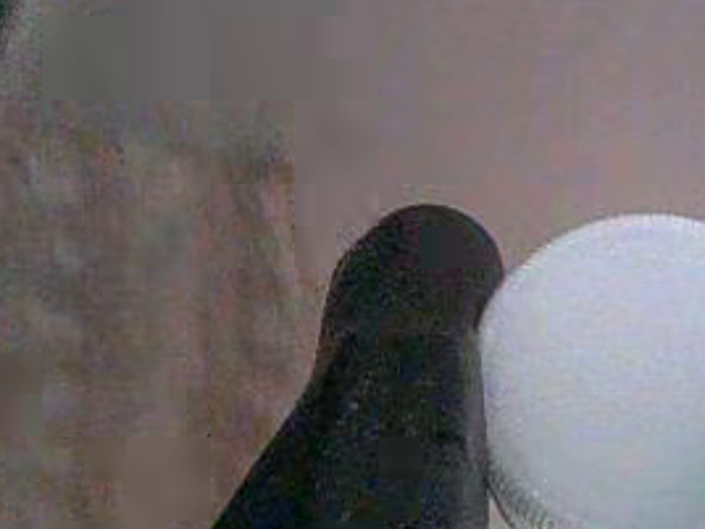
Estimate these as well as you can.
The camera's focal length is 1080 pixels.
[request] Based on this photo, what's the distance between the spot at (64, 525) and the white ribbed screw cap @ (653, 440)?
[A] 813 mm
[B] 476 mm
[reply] [A] 813 mm
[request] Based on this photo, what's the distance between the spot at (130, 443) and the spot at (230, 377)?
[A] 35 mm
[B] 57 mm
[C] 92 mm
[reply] [C] 92 mm
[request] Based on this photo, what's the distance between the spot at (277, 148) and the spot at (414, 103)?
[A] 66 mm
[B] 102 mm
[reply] [B] 102 mm
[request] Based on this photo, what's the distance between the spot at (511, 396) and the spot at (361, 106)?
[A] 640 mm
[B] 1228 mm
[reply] [A] 640 mm
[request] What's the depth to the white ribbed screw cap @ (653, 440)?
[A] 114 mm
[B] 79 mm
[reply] [B] 79 mm
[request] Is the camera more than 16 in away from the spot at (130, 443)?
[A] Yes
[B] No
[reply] [A] Yes
